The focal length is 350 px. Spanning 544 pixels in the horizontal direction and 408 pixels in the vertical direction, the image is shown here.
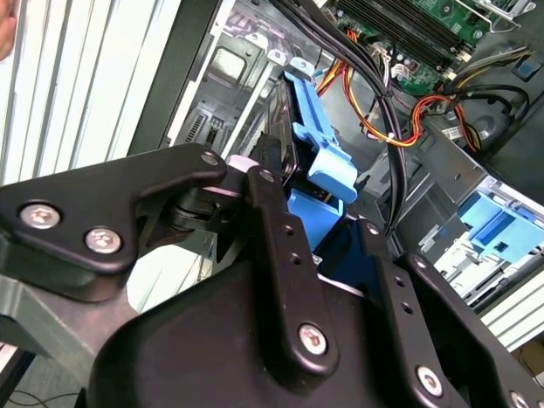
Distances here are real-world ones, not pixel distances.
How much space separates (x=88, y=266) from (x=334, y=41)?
11.07 inches

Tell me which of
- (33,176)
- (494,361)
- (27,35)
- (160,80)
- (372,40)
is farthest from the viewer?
(33,176)

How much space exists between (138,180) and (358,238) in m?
0.073

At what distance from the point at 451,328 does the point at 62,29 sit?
0.442 metres

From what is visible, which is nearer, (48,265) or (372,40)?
(48,265)

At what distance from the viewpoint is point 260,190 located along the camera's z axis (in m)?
0.104

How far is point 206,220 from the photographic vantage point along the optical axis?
0.365 ft

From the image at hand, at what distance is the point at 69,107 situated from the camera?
0.410 meters

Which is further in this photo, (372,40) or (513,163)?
(513,163)

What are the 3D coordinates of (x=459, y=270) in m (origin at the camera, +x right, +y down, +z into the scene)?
(0.176, 0.062, 0.322)

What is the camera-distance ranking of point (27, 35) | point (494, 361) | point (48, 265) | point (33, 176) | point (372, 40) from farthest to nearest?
1. point (33, 176)
2. point (27, 35)
3. point (372, 40)
4. point (494, 361)
5. point (48, 265)

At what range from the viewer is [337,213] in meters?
0.135

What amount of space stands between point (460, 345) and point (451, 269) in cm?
25.3

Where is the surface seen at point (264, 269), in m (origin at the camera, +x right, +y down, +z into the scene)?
(-0.002, 0.015, 0.080)

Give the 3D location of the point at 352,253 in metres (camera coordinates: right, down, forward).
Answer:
(0.027, 0.017, 0.117)

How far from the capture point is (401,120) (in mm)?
394

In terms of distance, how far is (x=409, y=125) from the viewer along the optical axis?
1.258 feet

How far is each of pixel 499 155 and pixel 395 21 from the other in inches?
7.97

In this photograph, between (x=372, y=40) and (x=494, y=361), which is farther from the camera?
(x=372, y=40)

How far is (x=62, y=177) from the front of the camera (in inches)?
3.00

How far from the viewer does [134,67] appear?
0.386 m

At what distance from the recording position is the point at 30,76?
39.1cm

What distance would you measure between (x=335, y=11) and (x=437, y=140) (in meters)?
0.161
